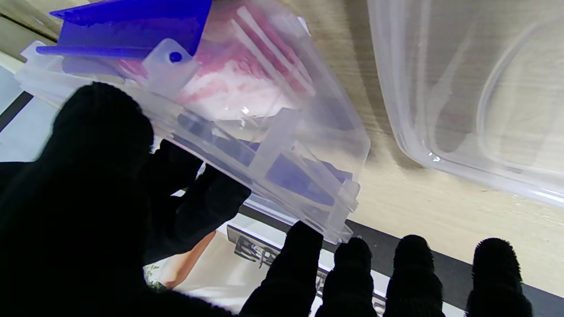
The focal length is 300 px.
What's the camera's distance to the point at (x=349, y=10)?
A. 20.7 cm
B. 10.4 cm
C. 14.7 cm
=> B
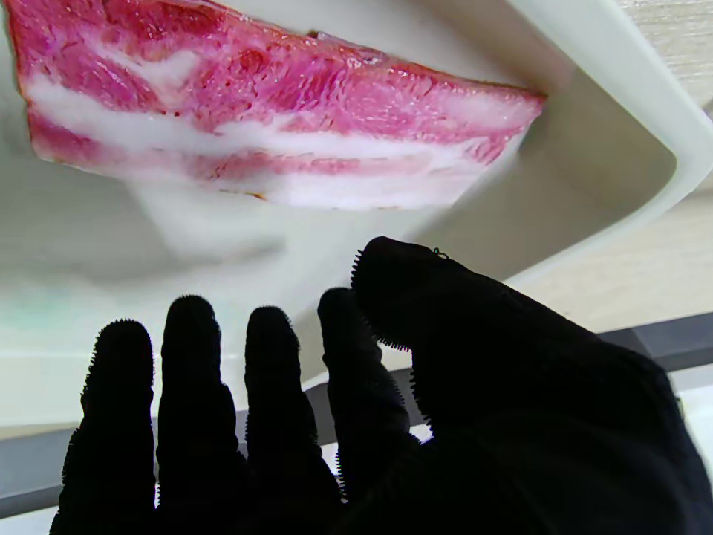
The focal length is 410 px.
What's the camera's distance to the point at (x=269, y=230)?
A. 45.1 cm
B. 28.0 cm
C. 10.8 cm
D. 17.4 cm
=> D
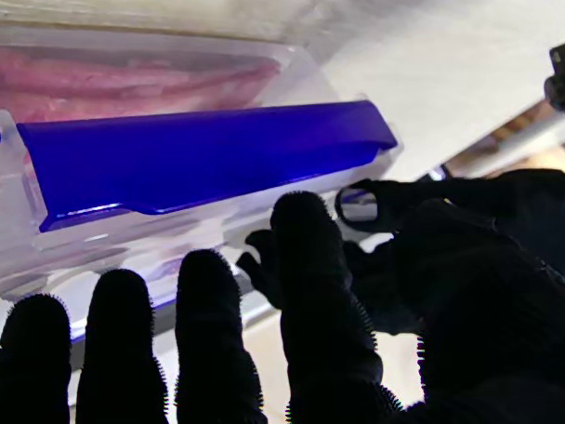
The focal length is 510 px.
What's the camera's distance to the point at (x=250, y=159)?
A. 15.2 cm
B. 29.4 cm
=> A
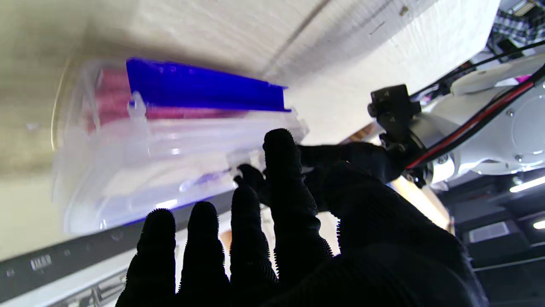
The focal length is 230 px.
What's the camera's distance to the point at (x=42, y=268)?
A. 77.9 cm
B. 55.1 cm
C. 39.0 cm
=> C
